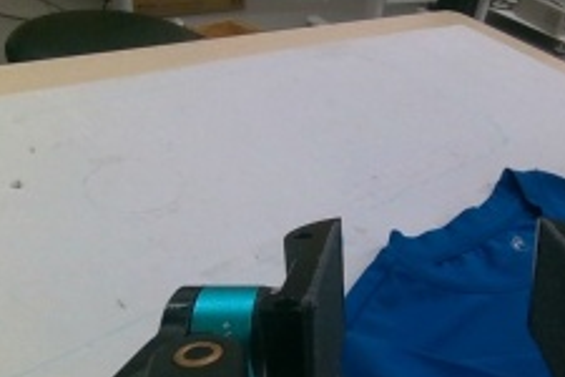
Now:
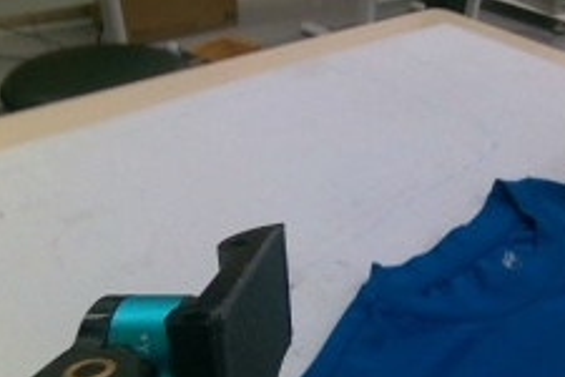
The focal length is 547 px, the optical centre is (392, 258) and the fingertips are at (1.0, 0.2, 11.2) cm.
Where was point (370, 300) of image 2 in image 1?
[389, 262]
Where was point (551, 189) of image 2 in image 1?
[556, 183]
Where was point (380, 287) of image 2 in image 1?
[398, 252]
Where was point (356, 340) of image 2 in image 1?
[374, 297]
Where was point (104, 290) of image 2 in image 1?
[133, 229]
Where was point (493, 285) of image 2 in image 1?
[501, 263]
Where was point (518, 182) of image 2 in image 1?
[525, 172]
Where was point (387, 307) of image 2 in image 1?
[404, 271]
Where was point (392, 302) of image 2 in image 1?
[409, 267]
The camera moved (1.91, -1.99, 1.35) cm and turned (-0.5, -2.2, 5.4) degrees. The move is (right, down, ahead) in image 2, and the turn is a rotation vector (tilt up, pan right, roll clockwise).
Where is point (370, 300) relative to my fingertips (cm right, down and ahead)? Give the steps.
Same point in image 1: (389, 262)
Lens distortion: small
Without the rotation = (389, 262) rotated by (0.5, 2.2, -5.4) degrees = (410, 257)
Parallax in y = 257 − 300 = -43 px
Pixels from centre = 257 − 258 = -1 px
Depth = (focal length × move down − pixels from centre × move ahead) / parallax = (547 × (-1.99) − (-1) × 1.35) / (-43) = (-1088.53 − (-1.35)) / (-43) = -1087.18 / (-43) = 25.3 cm
Right of the camera = (x − centre x) × depth / focal length = (370 − 392) × 25.3 / 547 = -1.0 cm
Down from the camera = (y − centre y) × depth / focal length = (300 − 258) × 25.3 / 547 = 1.9 cm
From the fingertips = (right, down, depth) − fingertips = (-1.0, 1.9, 25.3) − (1.0, 0.2, 11.2) = (-2.0, 1.7, 14.1) cm
Between the fingers? no
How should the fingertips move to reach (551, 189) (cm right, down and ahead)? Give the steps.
Same point in image 1: (556, 183)
Lens distortion: small
Without the rotation = (556, 183) rotated by (0.5, 2.2, -5.4) degrees = (571, 161)
Parallax in y = 161 − 189 = -28 px
Pixels from centre = 161 − 258 = -97 px
Depth = (focal length × move down − pixels from centre × move ahead) / parallax = (547 × (-1.99) − (-97) × 1.35) / (-28) = (-1088.53 − (-130.95)) / (-28) = -957.58 / (-28) = 34.2 cm
Right of the camera = (x − centre x) × depth / focal length = (551 − 392) × 34.2 / 547 = 9.9 cm
Down from the camera = (y − centre y) × depth / focal length = (189 − 258) × 34.2 / 547 = -4.3 cm
From the fingertips = (right, down, depth) − fingertips = (9.9, -4.3, 34.2) − (1.0, 0.2, 11.2) = (8.9, -4.5, 23.0) cm
Between the fingers? no
